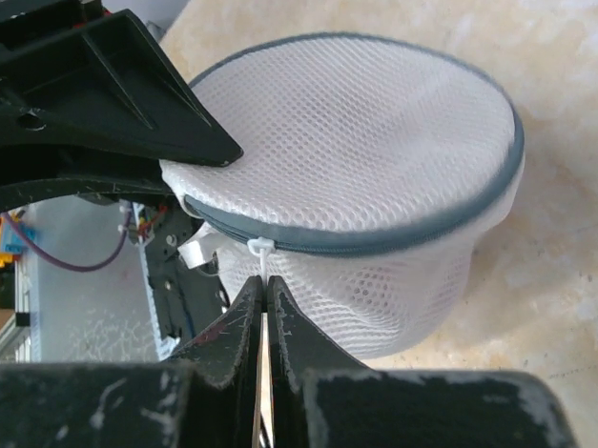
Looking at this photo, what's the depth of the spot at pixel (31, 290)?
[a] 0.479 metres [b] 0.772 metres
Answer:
b
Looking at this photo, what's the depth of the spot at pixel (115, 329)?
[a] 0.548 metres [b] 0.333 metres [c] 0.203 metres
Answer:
a
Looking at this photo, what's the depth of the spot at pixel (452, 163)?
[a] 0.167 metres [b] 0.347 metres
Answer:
a
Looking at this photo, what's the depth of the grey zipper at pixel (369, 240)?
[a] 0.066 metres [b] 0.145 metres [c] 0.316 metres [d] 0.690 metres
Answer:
b
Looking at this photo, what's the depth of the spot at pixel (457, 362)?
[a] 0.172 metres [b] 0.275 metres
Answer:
b
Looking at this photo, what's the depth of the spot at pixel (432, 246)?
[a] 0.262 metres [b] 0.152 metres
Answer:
b
